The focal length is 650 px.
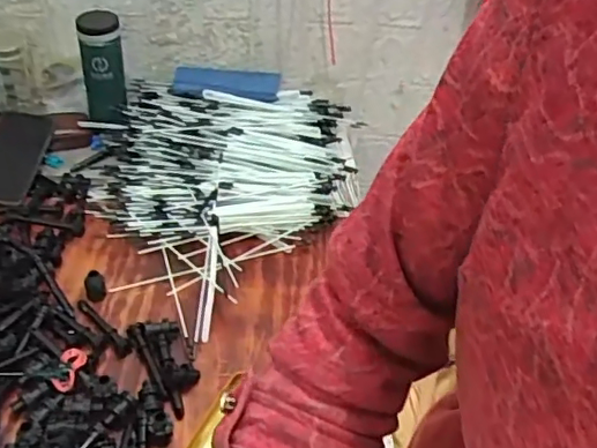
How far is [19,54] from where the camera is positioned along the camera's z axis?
102.3 centimetres

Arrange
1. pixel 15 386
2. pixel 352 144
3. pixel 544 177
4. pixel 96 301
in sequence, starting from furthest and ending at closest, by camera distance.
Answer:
1. pixel 352 144
2. pixel 96 301
3. pixel 15 386
4. pixel 544 177

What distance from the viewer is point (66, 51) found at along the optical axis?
1066 mm

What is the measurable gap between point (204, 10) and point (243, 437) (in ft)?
2.713

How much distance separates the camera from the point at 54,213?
34.18 inches

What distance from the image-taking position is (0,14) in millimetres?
1010

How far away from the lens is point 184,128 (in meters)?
0.958

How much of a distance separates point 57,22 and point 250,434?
0.899 meters

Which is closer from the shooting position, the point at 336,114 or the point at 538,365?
the point at 538,365

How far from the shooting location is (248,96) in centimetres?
103.3

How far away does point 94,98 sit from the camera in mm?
1027

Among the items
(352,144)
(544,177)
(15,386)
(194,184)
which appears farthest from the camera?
(352,144)

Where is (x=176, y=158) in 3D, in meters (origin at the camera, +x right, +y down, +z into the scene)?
(-0.177, -0.095, 0.931)

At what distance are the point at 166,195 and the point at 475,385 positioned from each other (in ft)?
2.154

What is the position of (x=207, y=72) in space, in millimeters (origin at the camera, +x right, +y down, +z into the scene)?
(-149, -248, 1051)

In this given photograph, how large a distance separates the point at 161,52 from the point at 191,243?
0.410 meters

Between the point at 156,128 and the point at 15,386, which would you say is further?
the point at 156,128

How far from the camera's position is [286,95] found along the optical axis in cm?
107.8

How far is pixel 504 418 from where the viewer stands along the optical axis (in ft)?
0.805

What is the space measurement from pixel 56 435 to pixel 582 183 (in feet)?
1.858

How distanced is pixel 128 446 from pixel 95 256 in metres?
0.277

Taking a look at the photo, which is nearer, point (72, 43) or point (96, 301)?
point (96, 301)

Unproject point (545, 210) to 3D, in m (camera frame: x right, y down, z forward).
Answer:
(0.079, -0.004, 0.211)
